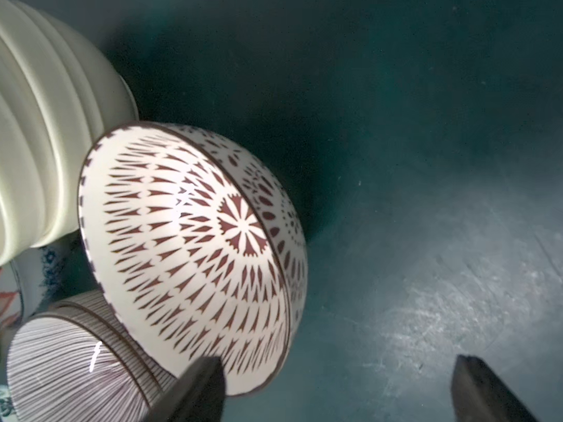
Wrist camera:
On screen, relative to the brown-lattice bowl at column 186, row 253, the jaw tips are lower.
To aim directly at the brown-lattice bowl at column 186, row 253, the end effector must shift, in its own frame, down.
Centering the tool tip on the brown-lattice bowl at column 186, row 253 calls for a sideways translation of 74 millimeters to the left.
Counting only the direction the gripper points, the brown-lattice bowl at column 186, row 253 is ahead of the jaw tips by 86 millimeters.
